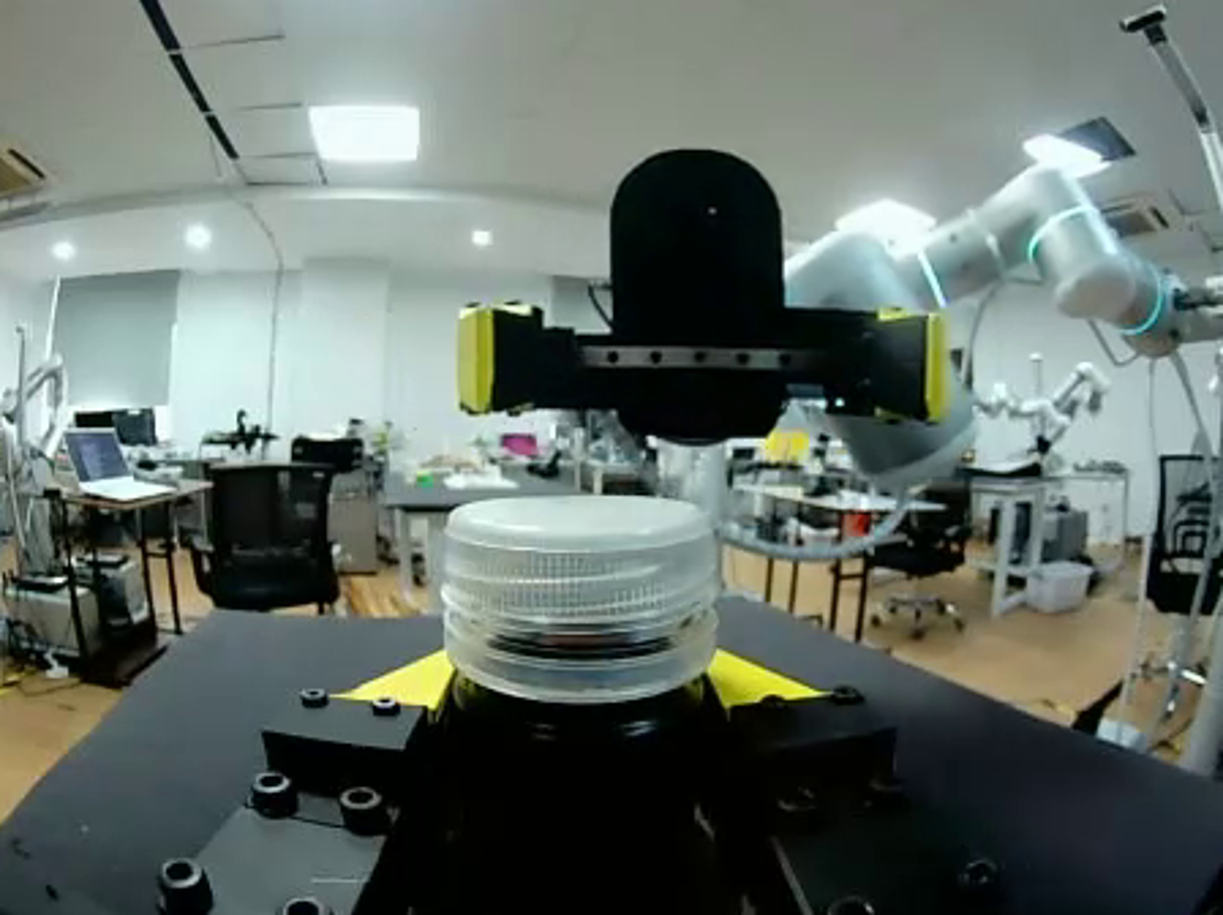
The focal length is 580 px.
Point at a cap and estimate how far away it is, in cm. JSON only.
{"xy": [581, 597], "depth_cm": 7.6}
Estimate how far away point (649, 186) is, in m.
0.214
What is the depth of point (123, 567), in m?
1.894
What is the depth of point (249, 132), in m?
2.188
